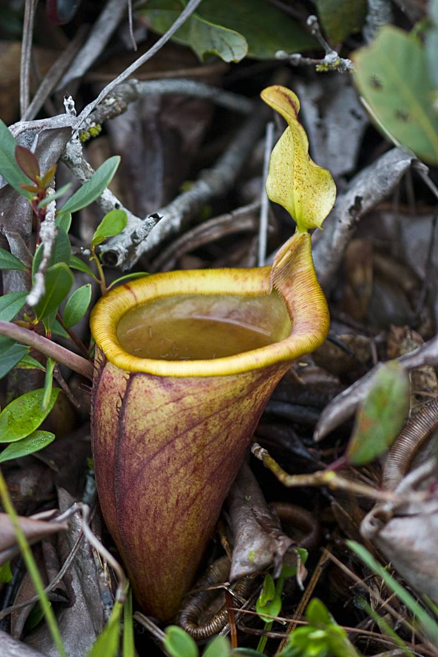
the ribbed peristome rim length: 71 millimetres
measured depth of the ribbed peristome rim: 289 millimetres
